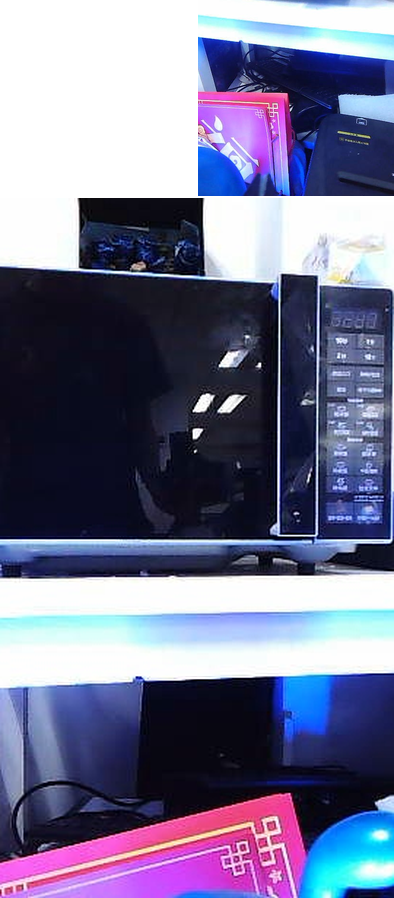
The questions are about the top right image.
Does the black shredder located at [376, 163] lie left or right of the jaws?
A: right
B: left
A
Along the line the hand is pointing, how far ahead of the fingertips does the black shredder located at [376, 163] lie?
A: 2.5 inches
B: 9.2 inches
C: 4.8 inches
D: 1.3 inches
B
